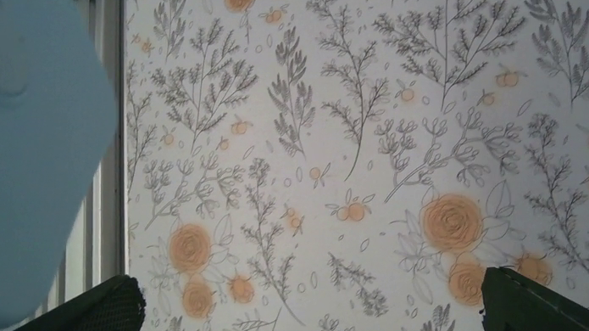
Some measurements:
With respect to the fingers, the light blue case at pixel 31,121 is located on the left.
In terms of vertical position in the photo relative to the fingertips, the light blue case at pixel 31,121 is further up.
